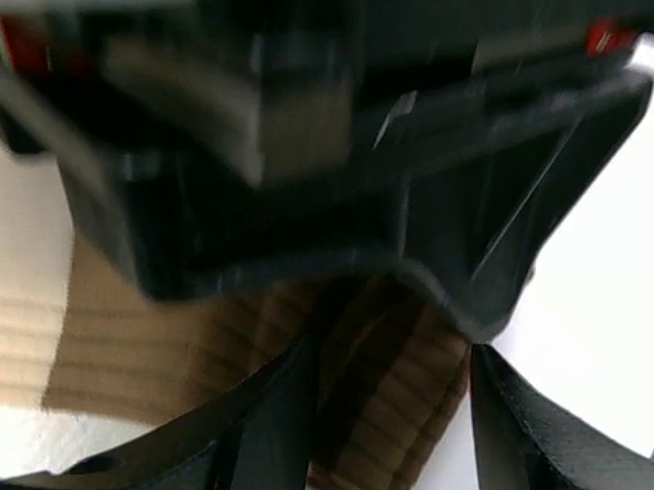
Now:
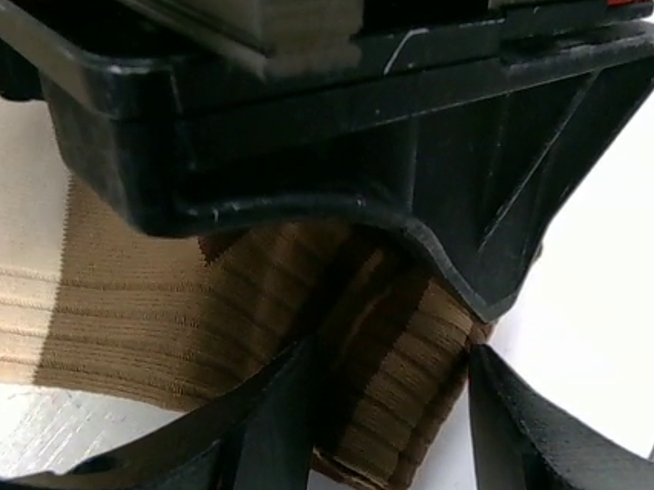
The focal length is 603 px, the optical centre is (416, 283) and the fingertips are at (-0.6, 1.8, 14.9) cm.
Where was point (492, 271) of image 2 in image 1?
[484, 296]
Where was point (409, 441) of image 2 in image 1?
[403, 462]
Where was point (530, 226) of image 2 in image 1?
[521, 254]
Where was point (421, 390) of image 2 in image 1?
[416, 413]
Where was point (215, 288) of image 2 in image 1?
[215, 315]
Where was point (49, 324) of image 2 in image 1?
[56, 351]
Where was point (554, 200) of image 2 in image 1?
[543, 230]
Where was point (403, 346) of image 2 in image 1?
[399, 370]
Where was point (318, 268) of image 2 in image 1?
[314, 293]
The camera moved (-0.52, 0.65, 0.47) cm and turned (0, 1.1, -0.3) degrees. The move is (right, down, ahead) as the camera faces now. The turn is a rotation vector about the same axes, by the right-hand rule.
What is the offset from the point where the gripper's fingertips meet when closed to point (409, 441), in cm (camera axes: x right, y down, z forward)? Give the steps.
Match in image 1: (403, 462)
Lens distortion: small
Without the rotation = (403, 462) rotated by (0, -1.1, 0.3) degrees = (390, 462)
Parallax in y = 462 − 441 = 21 px
Pixels from centre = 462 − 283 = 179 px
Depth = (focal length × move down − pixels from centre × move ahead) / parallax = (603 × 0.65 − 179 × 0.47) / 21 = (391.95 − 84.13) / 21 = 307.82 / 21 = 14.7 cm
Right of the camera = (x − centre x) × depth / focal length = (409 − 416) × 14.7 / 603 = -0.2 cm
Down from the camera = (y − centre y) × depth / focal length = (441 − 283) × 14.7 / 603 = 3.9 cm
From the fingertips = (right, down, depth) − fingertips = (-0.2, 3.9, 14.7) − (-0.6, 1.8, 14.9) = (0.4, 2.1, -0.2) cm
Between the fingers? maybe
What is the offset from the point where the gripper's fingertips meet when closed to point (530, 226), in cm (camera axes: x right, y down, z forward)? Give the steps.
Match in image 1: (521, 254)
Lens distortion: small
Without the rotation = (521, 254) rotated by (0, -1.1, 0.3) degrees = (509, 255)
Parallax in y = 255 − 226 = 29 px
Pixels from centre = 255 − 283 = -28 px
Depth = (focal length × move down − pixels from centre × move ahead) / parallax = (603 × 0.65 − (-28) × 0.47) / 29 = (391.95 − (-13.16)) / 29 = 405.11 / 29 = 14.0 cm
Right of the camera = (x − centre x) × depth / focal length = (530 − 416) × 14.0 / 603 = 2.6 cm
Down from the camera = (y − centre y) × depth / focal length = (226 − 283) × 14.0 / 603 = -1.3 cm
From the fingertips = (right, down, depth) − fingertips = (2.6, -1.3, 14.0) − (-0.6, 1.8, 14.9) = (3.2, -3.1, -0.9) cm
Between the fingers? no
